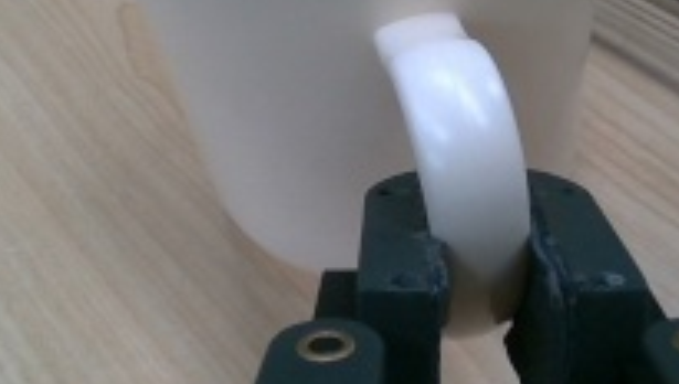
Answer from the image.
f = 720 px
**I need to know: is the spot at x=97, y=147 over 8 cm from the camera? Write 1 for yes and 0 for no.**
1

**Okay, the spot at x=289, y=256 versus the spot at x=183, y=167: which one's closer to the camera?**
spot at x=289, y=256

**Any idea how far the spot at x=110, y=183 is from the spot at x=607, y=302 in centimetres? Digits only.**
14.4

